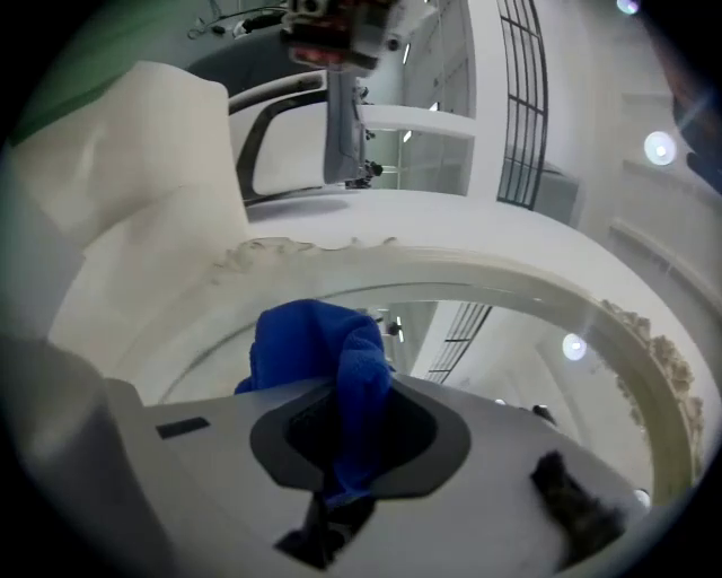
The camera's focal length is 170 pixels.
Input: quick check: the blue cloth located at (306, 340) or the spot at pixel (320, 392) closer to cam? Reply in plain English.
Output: That's the spot at pixel (320, 392).
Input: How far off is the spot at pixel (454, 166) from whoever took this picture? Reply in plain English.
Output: Close to 206.1 centimeters.
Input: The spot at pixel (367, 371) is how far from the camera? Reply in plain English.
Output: It's about 8.1 centimeters away.
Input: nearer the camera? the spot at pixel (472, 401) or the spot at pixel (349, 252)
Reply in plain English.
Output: Going with the spot at pixel (472, 401).
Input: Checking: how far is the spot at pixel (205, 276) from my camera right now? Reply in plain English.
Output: I'd estimate 20.5 centimeters.
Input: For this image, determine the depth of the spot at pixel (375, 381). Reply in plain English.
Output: 8.0 centimeters.
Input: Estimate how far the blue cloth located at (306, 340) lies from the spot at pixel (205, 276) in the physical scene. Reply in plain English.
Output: It comes to 23.1 centimeters.
